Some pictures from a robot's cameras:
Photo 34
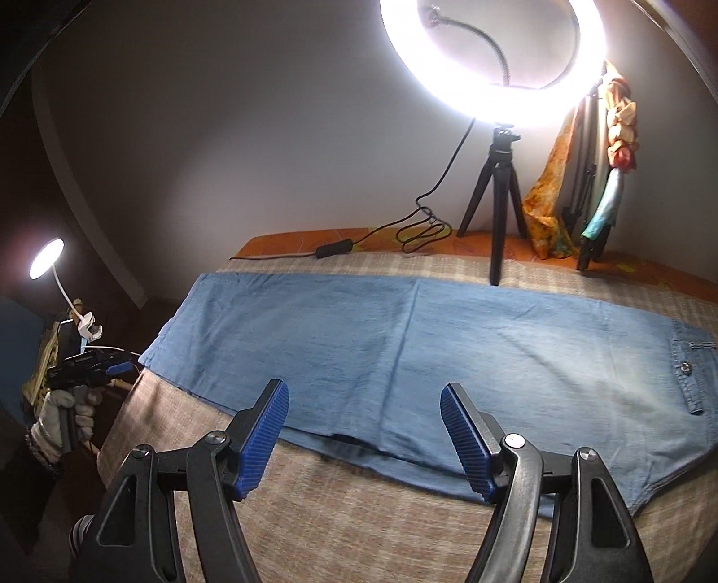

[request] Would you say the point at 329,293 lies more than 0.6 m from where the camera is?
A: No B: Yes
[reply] A
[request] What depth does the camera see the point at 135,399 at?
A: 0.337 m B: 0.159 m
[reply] A
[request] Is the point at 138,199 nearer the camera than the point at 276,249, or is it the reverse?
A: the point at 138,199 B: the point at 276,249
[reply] B
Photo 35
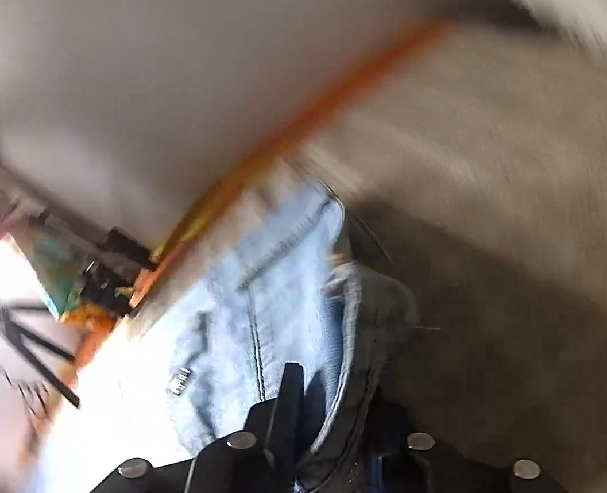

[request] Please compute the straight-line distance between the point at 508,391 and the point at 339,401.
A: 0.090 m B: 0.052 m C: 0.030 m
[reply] A
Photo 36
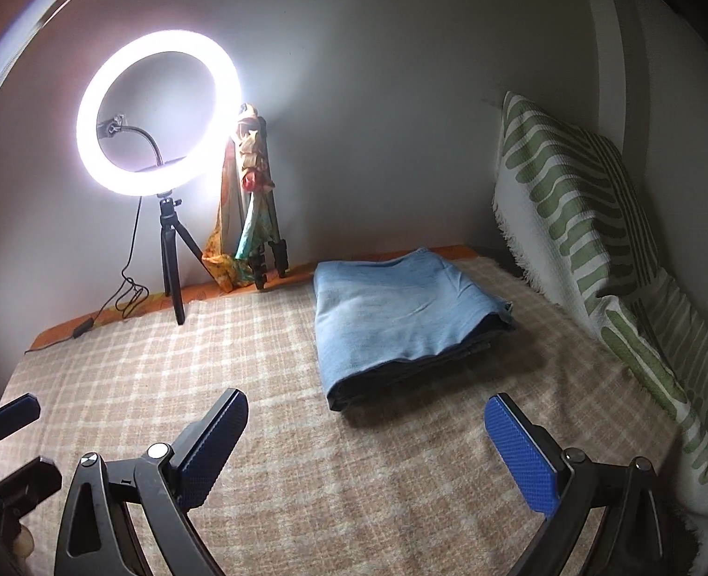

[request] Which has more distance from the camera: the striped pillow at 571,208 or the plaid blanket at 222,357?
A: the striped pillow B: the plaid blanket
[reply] A
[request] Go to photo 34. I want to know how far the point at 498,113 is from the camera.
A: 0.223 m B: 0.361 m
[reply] A
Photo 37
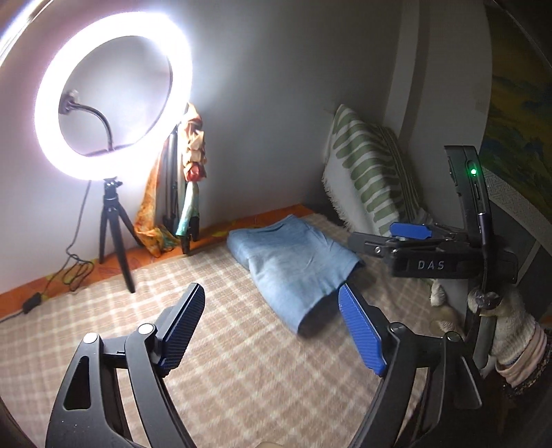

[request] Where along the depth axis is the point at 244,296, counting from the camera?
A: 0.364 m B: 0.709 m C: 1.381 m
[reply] A
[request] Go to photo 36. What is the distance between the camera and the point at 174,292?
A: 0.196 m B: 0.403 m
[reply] B
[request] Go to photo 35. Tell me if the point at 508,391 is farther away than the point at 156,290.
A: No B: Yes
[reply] A
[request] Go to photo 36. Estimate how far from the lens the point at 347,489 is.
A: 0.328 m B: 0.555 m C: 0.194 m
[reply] C
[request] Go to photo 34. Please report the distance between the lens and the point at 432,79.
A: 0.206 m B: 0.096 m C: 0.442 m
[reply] A
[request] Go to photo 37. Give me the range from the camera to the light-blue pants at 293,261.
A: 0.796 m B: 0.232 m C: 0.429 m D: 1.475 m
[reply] C
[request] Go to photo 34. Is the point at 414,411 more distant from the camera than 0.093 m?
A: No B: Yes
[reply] B
